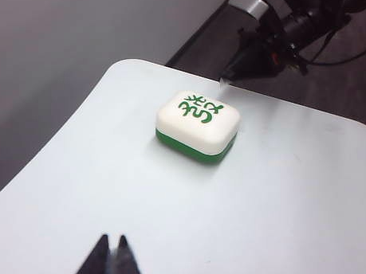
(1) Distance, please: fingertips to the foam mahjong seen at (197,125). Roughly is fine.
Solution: ~38 cm
